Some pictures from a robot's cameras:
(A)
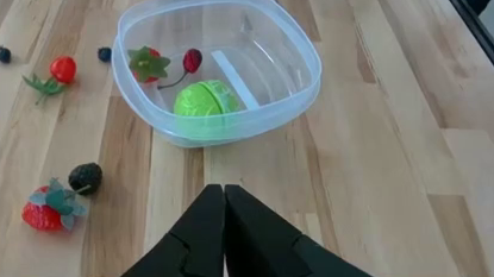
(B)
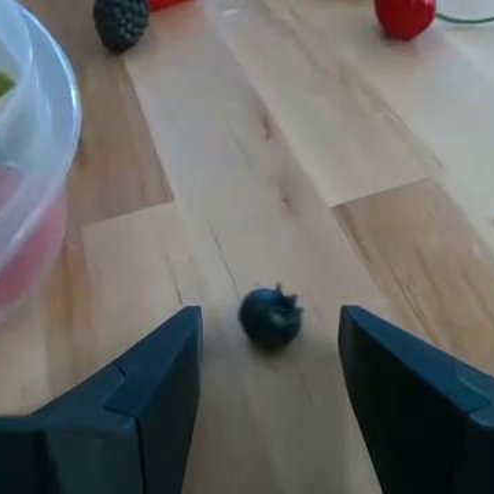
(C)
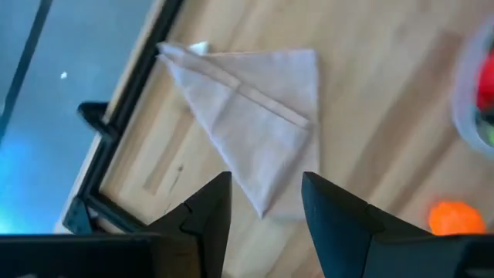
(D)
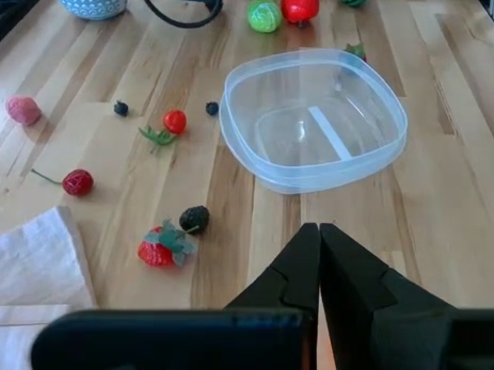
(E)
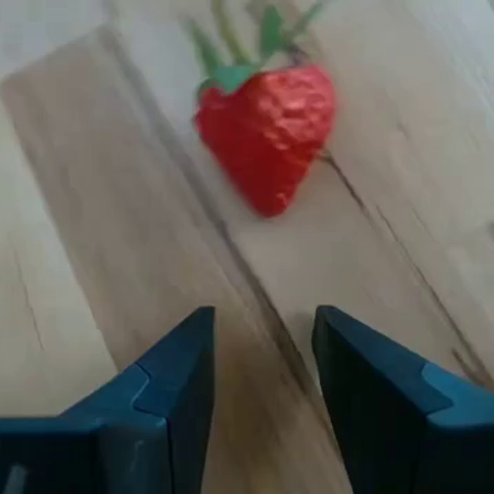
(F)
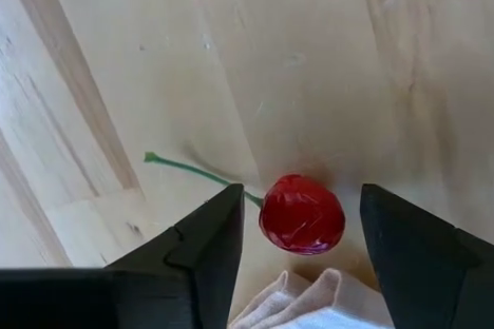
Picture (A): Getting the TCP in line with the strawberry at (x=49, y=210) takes 114 mm left and 86 mm down.
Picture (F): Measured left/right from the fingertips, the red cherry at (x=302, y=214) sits 3 mm left.
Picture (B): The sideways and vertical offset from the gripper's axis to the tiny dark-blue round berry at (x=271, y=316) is 2 mm left and 2 mm up.
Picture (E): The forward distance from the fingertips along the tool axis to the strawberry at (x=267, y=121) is 10 mm.
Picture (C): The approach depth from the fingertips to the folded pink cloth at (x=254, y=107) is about 245 mm.
